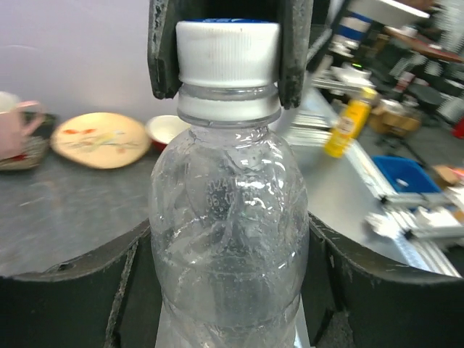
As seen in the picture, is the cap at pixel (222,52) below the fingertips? no
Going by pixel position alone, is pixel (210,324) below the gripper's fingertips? yes
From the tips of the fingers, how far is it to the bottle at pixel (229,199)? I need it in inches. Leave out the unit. 2.5
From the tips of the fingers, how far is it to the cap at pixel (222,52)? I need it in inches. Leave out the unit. 3.6
